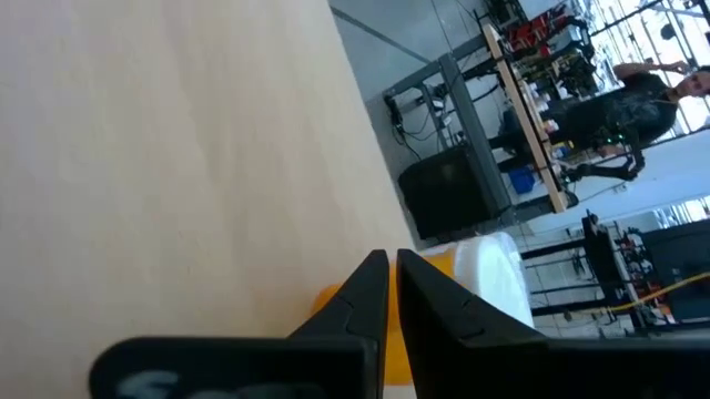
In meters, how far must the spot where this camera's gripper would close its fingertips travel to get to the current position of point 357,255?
0.060

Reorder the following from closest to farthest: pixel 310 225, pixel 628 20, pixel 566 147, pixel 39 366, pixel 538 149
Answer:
pixel 39 366, pixel 310 225, pixel 538 149, pixel 566 147, pixel 628 20

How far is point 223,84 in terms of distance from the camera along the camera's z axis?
0.442 ft

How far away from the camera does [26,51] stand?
88 millimetres

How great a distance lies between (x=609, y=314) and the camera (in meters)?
2.441

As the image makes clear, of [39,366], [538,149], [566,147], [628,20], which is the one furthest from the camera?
[628,20]

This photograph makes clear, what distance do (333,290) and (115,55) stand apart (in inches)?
4.30

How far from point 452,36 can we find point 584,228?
3.043m

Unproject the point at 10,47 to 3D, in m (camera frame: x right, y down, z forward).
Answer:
(-0.084, -0.037, 0.086)

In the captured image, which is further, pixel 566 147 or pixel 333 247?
pixel 566 147

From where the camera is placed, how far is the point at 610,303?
2419mm

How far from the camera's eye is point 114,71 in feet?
0.341

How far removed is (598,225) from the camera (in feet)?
8.172

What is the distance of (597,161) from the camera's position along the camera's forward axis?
2.514 metres

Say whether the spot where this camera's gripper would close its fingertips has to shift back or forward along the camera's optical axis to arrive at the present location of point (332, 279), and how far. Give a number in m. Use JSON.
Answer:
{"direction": "forward", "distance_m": 0.041}

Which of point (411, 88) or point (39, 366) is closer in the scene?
point (39, 366)

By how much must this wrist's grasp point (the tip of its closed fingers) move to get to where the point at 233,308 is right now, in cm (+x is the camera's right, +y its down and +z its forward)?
(-4.9, 1.5, 0.2)

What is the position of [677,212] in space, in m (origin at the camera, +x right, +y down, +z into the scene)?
(3.043, 0.098, 3.395)

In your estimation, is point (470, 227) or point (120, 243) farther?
point (470, 227)

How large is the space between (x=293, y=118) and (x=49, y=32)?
0.085 meters

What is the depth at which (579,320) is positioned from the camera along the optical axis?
2.780 metres

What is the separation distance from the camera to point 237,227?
122mm

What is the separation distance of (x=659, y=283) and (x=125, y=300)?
2.911 m

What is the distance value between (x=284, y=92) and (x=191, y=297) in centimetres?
9.8

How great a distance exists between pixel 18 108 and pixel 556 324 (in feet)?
11.195

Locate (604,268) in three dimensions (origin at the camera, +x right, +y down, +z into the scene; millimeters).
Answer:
(1616, 439, 2343)

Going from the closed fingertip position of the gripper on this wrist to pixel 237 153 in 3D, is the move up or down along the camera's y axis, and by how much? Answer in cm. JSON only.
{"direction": "up", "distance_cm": 3.6}
